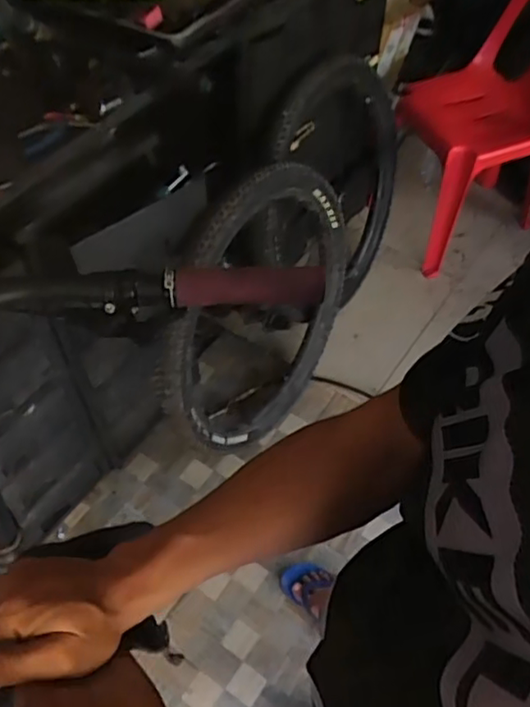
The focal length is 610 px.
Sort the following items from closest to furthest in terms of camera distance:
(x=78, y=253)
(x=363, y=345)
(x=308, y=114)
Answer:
(x=78, y=253)
(x=308, y=114)
(x=363, y=345)

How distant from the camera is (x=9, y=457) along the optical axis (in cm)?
123.5

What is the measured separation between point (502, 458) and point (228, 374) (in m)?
1.502

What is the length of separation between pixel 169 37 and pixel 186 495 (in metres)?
1.045

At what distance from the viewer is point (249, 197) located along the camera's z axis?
1.198 m

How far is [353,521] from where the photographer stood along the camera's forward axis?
0.468 m

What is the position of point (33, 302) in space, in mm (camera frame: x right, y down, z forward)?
(-196, -43, 516)

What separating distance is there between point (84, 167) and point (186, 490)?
847mm

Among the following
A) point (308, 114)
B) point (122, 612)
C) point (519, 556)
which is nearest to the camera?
point (519, 556)

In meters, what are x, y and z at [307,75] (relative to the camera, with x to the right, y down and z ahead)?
(0.099, -0.656, 1.488)

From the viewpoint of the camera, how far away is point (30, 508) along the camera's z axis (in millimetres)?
1367

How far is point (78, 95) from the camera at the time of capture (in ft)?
3.805

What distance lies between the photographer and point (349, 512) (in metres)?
0.466

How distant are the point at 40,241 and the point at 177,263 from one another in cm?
29.6

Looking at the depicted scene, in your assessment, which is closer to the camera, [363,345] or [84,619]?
[84,619]

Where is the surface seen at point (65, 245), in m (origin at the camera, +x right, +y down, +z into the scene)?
(-0.325, -0.174, 0.996)

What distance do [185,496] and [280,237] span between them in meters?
0.701

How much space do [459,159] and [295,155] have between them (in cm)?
46.9

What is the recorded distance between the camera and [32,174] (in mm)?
1067

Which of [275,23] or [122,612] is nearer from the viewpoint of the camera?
[122,612]

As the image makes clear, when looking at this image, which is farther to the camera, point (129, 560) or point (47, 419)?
point (47, 419)

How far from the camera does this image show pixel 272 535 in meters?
0.456

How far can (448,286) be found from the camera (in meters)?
1.918
